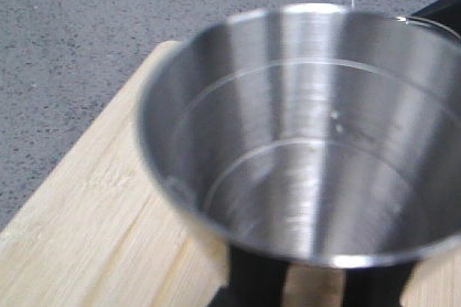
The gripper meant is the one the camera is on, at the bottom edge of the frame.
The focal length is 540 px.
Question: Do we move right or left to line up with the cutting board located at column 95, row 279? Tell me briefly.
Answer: The cutting board? left.

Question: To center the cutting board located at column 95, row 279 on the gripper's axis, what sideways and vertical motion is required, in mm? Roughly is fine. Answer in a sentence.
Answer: Shift 76 mm left and 43 mm down.

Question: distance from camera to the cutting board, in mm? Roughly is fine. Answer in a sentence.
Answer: It's 201 mm away.

